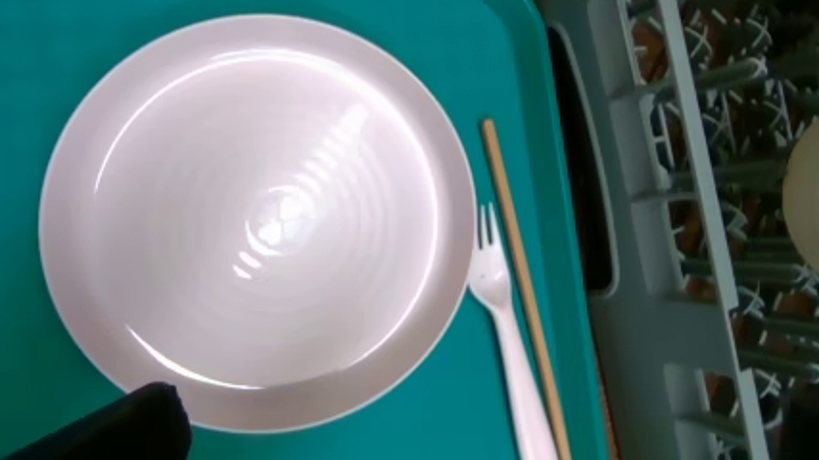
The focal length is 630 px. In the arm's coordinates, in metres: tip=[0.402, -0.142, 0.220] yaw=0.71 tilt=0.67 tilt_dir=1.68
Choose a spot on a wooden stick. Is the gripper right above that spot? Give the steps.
Wooden stick: at (490, 125)
Where the gripper would land: (293, 299)
Error right in the image ≈ 0.099 m
Error up in the image ≈ 0.090 m
Image right, in the arm's axes = (cos(yaw), sin(yaw)) = (cos(0.71), sin(0.71)) = (0.758, 0.652)
Image up, in the arm's axes = (-sin(yaw), cos(yaw)) = (-0.652, 0.758)
Move = error right × image right + error up × image up = 0.099 × (0.758, 0.652) + 0.090 × (-0.652, 0.758) = (0.016, 0.133) m
New position = tip + move = (0.402, -0.142) + (0.016, 0.133) = (0.418, -0.009) m
Distance to move = √(0.016² + 0.133²) = 0.134 m
Lined up (within 0.02 m)? 0.134 ≥ 0.02, so no
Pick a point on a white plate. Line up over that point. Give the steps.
White plate: at (259, 194)
Where the gripper would land: (293, 299)
Error right in the image ≈ -0.016 m
Error up in the image ≈ 0.048 m
Image right, in the arm's axes = (cos(yaw), sin(yaw)) = (cos(0.71), sin(0.71)) = (0.758, 0.652)
Image up, in the arm's axes = (-sin(yaw), cos(yaw)) = (-0.652, 0.758)
Move = error right × image right + error up × image up = -0.016 × (0.758, 0.652) + 0.048 × (-0.652, 0.758) = (-0.043, 0.026) m
New position = tip + move = (0.402, -0.142) + (-0.043, 0.026) = (0.359, -0.116) m
Distance to move = √((-0.043)² + 0.026²) = 0.050 m
Lined up before the move (within 0.02 m)? 0.050 ≥ 0.02, so no
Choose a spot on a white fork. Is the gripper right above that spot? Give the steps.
White fork: at (490, 265)
Where the gripper would land: (293, 299)
Error right in the image ≈ 0.099 m
Error up in the image ≈ 0.016 m
Image right, in the arm's axes = (cos(yaw), sin(yaw)) = (cos(0.71), sin(0.71)) = (0.758, 0.652)
Image up, in the arm's axes = (-sin(yaw), cos(yaw)) = (-0.652, 0.758)
Move = error right × image right + error up × image up = 0.099 × (0.758, 0.652) + 0.016 × (-0.652, 0.758) = (0.065, 0.077) m
New position = tip + move = (0.402, -0.142) + (0.065, 0.077) = (0.467, -0.065) m
Distance to move = √(0.065² + 0.077²) = 0.101 m
Lined up (within 0.02 m)? 0.101 ≥ 0.02, so no
